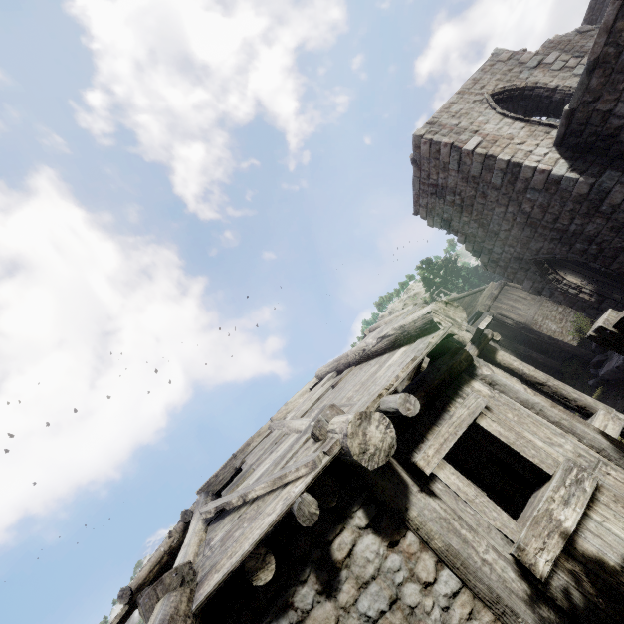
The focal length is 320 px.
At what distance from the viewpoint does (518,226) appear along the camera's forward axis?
12340 mm

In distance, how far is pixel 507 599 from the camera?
2.91 meters

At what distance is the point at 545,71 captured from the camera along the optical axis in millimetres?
12208

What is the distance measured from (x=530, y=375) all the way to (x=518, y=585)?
5339 millimetres

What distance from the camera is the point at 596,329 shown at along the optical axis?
11.8 ft

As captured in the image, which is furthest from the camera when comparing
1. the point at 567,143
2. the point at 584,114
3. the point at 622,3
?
the point at 567,143

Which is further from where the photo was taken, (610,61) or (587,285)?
(587,285)

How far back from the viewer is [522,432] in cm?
410

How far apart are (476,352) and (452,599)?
5.56 meters

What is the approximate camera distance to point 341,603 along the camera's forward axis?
314 cm

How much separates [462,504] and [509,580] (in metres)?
0.76

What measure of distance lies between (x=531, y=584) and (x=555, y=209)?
458 inches

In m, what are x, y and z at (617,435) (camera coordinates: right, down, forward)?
(5.90, 2.38, 6.15)

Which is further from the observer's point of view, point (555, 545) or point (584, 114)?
point (584, 114)

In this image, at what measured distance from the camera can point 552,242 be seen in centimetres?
1182

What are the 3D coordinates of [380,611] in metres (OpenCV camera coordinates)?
(0.67, 2.90, 3.07)

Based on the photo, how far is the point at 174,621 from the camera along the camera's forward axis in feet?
8.92

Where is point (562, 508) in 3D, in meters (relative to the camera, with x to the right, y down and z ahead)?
(2.73, 2.13, 3.46)

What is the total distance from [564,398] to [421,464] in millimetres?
5050

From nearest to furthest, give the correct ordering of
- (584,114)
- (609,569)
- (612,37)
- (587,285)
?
(609,569) < (612,37) < (584,114) < (587,285)

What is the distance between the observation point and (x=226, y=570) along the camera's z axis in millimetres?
2956

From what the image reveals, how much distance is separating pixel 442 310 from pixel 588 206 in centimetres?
924

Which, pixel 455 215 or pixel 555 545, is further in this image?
pixel 455 215
